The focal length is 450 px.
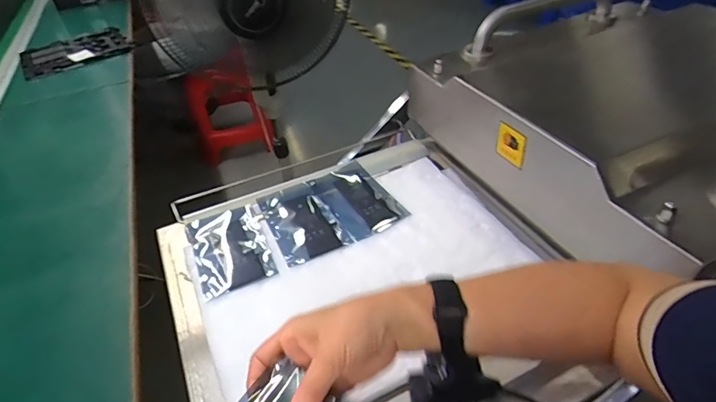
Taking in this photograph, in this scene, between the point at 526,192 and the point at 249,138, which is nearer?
the point at 526,192

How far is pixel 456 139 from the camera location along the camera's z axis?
674 mm

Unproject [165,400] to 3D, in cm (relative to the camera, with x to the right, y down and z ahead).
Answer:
(-21.4, 22.2, 49.6)

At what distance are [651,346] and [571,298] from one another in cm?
6.4

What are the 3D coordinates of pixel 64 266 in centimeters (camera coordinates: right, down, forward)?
(-41.8, 9.4, 63.6)

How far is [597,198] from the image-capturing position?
457mm

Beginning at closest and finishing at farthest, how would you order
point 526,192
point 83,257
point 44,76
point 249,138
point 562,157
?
point 562,157
point 526,192
point 83,257
point 44,76
point 249,138

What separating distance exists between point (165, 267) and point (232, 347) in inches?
8.11

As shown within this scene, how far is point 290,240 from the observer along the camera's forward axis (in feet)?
2.021

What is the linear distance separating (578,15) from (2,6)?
2118 mm

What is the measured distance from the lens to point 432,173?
2.370ft

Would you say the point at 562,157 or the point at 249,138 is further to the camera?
the point at 249,138

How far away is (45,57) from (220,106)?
2.566 feet

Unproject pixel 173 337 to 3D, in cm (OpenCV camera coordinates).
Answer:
(-22.6, 16.7, 54.6)

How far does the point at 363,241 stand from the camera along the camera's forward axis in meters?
0.613

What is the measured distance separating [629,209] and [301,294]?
14.83 inches

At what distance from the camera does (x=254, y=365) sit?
1.176 feet

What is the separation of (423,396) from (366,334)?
0.065m

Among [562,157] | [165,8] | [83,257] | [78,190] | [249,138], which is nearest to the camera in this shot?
[562,157]

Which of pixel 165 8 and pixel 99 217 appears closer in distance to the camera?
pixel 99 217

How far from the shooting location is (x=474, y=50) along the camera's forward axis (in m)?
0.724

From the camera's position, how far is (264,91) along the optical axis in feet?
3.881

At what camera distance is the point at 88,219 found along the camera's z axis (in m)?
0.708
